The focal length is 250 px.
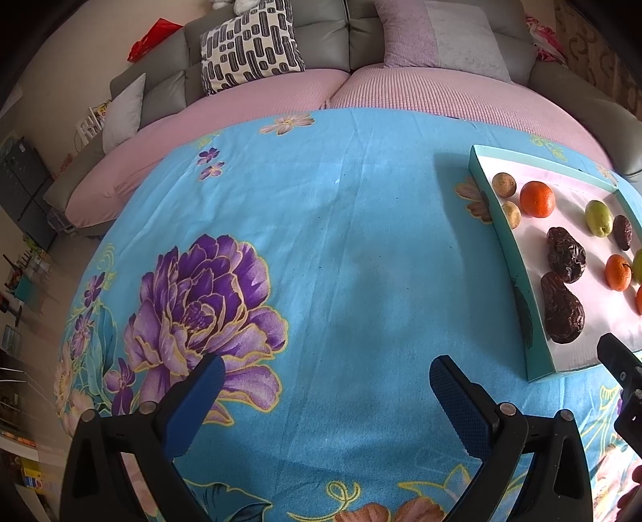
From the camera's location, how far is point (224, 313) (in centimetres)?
17.9

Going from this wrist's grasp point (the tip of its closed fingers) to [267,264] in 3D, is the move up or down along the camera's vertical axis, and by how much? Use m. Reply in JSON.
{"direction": "up", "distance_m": 0.050}

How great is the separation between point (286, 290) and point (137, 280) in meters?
0.179

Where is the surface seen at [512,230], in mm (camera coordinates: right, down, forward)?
(164, -46, 166)

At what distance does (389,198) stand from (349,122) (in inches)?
6.96

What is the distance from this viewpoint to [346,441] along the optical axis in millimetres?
119

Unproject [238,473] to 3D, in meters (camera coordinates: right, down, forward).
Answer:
(-0.055, 0.119, 0.113)

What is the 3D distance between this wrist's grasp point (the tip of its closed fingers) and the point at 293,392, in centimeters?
4.0

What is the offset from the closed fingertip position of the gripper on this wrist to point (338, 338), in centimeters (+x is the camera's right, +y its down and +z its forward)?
(0.8, 0.0, 2.3)

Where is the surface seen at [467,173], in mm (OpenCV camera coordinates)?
(153, -118, 214)

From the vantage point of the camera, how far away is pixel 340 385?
13.8 cm

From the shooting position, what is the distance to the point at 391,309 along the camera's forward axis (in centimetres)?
15.6

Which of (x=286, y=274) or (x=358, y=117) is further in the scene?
(x=358, y=117)

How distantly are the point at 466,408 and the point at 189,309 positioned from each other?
7.96 inches

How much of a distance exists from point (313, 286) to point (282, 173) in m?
0.153

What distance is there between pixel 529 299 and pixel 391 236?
114 millimetres

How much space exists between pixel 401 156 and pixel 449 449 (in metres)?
0.273

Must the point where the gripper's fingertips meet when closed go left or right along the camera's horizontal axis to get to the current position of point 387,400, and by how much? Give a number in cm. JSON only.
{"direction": "right", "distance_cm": 3.6}

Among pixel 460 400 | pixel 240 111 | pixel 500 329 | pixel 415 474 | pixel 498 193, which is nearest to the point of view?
pixel 460 400

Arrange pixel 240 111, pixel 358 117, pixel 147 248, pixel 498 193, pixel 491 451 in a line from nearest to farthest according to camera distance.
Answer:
1. pixel 491 451
2. pixel 498 193
3. pixel 147 248
4. pixel 358 117
5. pixel 240 111

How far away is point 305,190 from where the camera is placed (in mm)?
234

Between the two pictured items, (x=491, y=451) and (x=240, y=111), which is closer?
(x=491, y=451)

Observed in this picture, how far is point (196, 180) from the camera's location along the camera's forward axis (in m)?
0.290

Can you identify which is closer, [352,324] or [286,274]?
[352,324]

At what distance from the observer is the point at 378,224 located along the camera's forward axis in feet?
0.641

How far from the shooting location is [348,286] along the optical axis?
171 mm

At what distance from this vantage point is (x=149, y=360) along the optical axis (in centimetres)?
16.5
